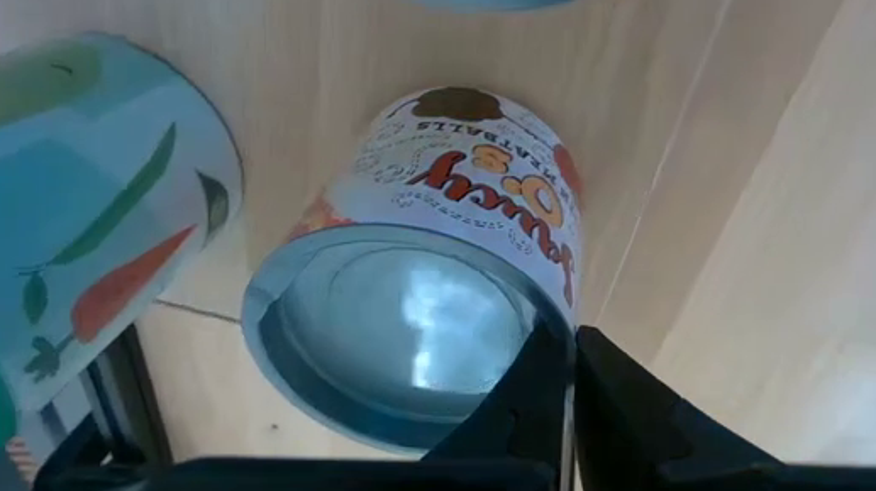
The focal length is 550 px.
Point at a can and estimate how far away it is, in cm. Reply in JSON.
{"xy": [410, 283], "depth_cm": 12.5}
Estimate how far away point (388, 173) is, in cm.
10.4
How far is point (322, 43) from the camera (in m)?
0.13
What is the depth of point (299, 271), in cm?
10.2
